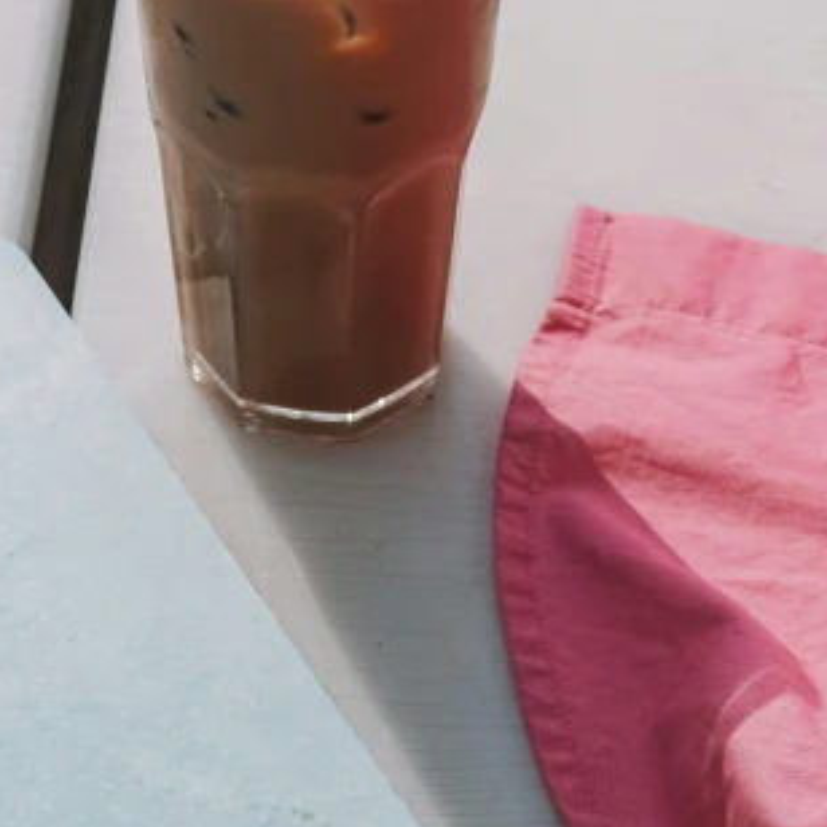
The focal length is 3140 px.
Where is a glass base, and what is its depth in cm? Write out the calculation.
Location: (312, 420)
Edges: (194, 379), (422, 404)
Size in pixels = √((422 - 194)² + (404 - 379)²) = 229 px
Real size ≈ 5.3 cm
Depth = focal length × real size / size in pixels = 3140 × 5.3 / 229 = 72.7 cm
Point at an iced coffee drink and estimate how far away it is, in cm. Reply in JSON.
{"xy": [318, 36], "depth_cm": 65.6}
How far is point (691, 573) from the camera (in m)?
0.67
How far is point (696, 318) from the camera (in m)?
0.73
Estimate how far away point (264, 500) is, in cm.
70.3
